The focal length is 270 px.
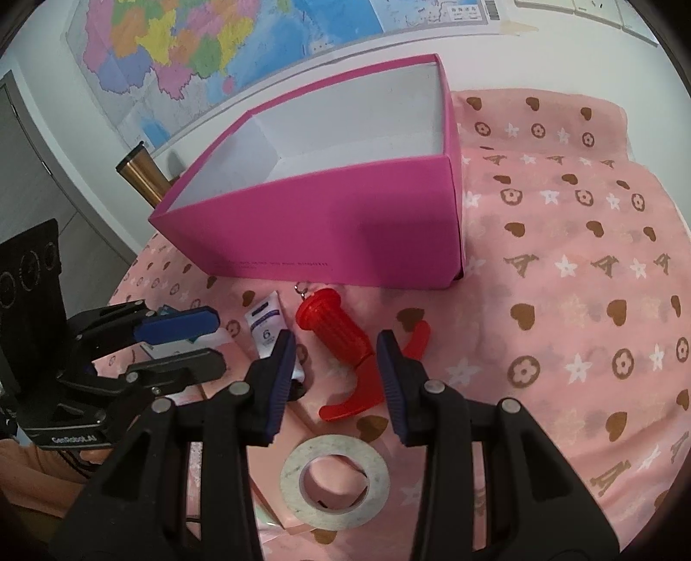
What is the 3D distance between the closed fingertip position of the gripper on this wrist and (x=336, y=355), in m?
0.04

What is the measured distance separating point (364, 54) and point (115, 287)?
158.2 cm

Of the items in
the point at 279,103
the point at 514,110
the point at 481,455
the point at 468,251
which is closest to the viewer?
the point at 481,455

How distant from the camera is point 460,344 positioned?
5.75 inches

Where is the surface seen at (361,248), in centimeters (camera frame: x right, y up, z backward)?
(1.6, 1.4, -16.4)

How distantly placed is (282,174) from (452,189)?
1.070ft

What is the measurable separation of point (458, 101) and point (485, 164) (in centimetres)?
9.4

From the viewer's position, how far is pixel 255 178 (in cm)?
37.8

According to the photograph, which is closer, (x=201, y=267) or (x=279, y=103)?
(x=201, y=267)

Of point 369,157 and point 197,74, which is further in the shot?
point 197,74

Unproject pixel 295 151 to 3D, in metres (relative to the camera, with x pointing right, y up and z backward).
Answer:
(-0.065, 0.195, -0.398)

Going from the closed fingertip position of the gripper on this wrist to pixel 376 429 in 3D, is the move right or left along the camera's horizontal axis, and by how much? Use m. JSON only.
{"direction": "right", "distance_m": 0.023}

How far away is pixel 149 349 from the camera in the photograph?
0.776 ft

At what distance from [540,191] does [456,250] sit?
141 millimetres

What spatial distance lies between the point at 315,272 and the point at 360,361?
3.34 inches

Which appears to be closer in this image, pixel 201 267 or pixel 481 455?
pixel 481 455

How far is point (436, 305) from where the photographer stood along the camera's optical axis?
169 mm

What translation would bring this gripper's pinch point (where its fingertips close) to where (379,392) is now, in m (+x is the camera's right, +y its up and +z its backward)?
(0.024, -0.032, -0.010)

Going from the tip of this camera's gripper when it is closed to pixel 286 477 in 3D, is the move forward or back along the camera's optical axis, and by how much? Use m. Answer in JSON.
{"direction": "back", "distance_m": 0.021}

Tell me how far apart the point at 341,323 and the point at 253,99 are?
407 mm

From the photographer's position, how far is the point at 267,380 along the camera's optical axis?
82 mm

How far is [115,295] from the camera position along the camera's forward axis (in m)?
0.42

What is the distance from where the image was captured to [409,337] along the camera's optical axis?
0.539 ft

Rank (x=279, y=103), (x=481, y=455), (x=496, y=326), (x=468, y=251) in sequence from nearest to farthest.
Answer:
(x=481, y=455) → (x=496, y=326) → (x=468, y=251) → (x=279, y=103)

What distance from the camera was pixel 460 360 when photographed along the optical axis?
0.459ft

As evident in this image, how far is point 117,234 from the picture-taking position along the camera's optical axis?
110.8 centimetres

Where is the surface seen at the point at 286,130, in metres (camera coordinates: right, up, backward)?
(-0.076, 0.218, -0.366)
